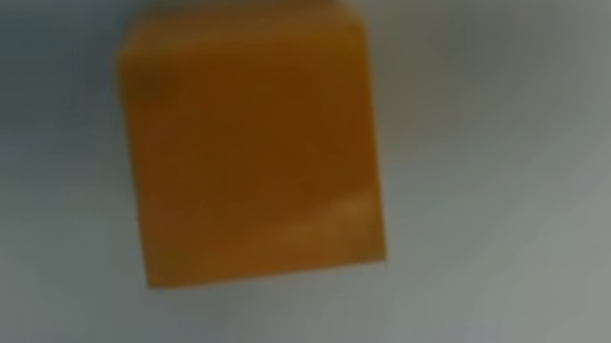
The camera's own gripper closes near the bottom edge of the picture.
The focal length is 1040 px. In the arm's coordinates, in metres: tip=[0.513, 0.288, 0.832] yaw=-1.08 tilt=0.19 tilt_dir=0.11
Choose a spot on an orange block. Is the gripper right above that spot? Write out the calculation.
Orange block: at (246, 96)
Where the gripper would land: (284, 211)
Offset right in the image ≈ -0.006 m
Offset up in the image ≈ 0.019 m
Image right, in the arm's axes = (cos(yaw), sin(yaw)) = (cos(-1.08), sin(-1.08)) = (0.471, -0.882)
Image up, in the arm's axes = (-sin(yaw), cos(yaw)) = (0.882, 0.471)
Move = offset right · image right + offset up · image up = -0.006 · (0.471, -0.882) + 0.019 · (0.882, 0.471) = (0.014, 0.014) m
Goal = tip + move = (0.513, 0.288) + (0.014, 0.014) = (0.527, 0.302) m
Length of the move = √(0.014² + 0.014²) = 0.01980 m
Lined up (within 0.02 m)? 0.01980 < 0.02, so yes
